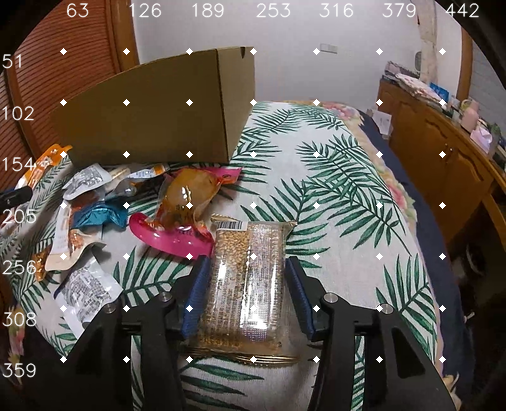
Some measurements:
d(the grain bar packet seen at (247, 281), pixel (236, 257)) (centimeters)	1.6
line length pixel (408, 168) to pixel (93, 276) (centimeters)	175.7
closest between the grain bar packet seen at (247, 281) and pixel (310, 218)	grain bar packet seen at (247, 281)
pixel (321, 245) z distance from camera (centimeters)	13.8
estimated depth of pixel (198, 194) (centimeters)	14.0
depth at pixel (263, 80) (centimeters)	162.8
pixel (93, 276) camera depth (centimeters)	10.6
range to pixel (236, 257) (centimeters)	11.1
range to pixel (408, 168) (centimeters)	112.1
